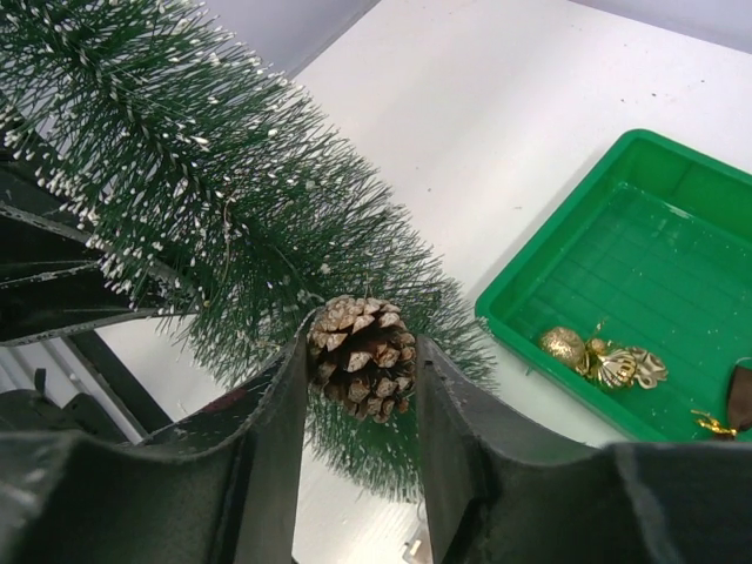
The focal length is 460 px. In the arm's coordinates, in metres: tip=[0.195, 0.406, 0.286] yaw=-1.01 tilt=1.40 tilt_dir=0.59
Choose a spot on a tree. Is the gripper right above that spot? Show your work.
Tree: at (202, 165)
Going straight down, the gripper lands at: (364, 348)
Error right in the image ≈ -0.039 m
Error up in the image ≈ 0.041 m
Image right, in the arm's axes = (cos(yaw), sin(yaw)) = (cos(-1.01), sin(-1.01)) = (0.532, -0.847)
Image up, in the arm's axes = (-sin(yaw), cos(yaw)) = (0.847, 0.532)
Move = error right × image right + error up × image up = -0.039 × (0.532, -0.847) + 0.041 × (0.847, 0.532) = (0.014, 0.055) m
Target = tip + move = (0.195, 0.406) + (0.014, 0.055) = (0.209, 0.461) m
Distance to move = √(0.014² + 0.055²) = 0.057 m
Lined up (within 0.02 m)? 0.057 ≥ 0.02, so no
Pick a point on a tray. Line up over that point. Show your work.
Tray: at (643, 252)
Going straight down, the gripper lands at: (364, 348)
Error right in the image ≈ 0.216 m
Error up in the image ≈ 0.187 m
Image right, in the arm's axes = (cos(yaw), sin(yaw)) = (cos(-1.01), sin(-1.01)) = (0.532, -0.847)
Image up, in the arm's axes = (-sin(yaw), cos(yaw)) = (0.847, 0.532)
Move = error right × image right + error up × image up = 0.216 × (0.532, -0.847) + 0.187 × (0.847, 0.532) = (0.273, -0.083) m
Target = tip + move = (0.195, 0.406) + (0.273, -0.083) = (0.468, 0.323) m
Distance to move = √(0.273² + (-0.083)²) = 0.285 m
Lined up already (within 0.02 m)? 0.285 ≥ 0.02, so no
